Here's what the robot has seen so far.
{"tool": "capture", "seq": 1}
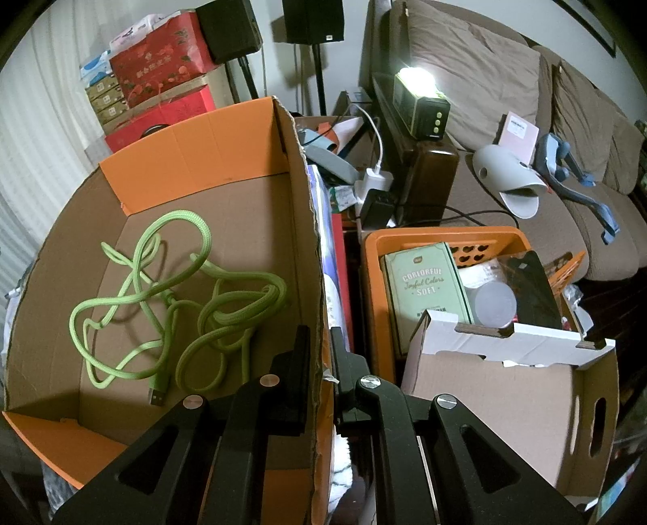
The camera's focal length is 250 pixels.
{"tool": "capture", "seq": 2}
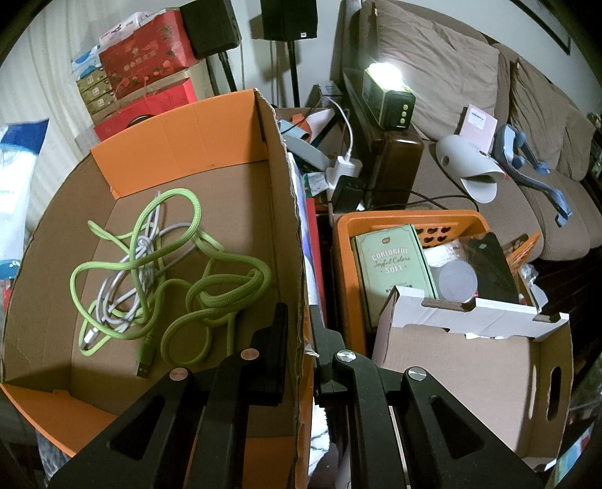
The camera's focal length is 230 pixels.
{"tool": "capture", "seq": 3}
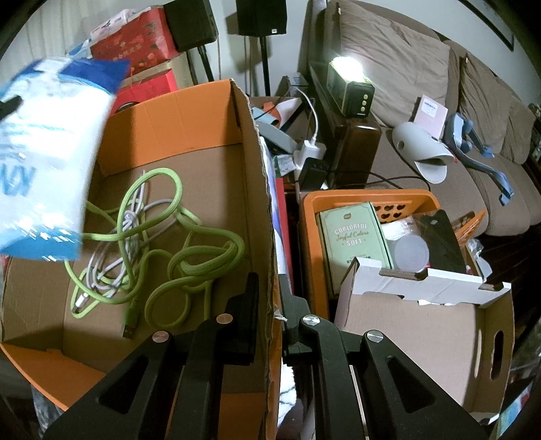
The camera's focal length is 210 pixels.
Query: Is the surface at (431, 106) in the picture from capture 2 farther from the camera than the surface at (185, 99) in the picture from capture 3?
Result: Yes.
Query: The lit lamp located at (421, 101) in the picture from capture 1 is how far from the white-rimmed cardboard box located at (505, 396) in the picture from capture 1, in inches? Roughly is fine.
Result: 15 inches.
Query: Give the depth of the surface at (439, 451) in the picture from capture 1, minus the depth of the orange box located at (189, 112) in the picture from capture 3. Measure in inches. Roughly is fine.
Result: -7 inches.
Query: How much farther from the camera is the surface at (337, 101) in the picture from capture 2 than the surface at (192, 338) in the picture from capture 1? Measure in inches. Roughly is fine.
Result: 20 inches.
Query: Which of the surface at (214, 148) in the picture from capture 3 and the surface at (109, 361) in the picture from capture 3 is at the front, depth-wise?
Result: The surface at (109, 361) in the picture from capture 3.
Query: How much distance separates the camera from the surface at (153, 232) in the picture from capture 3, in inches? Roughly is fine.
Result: 8 inches.
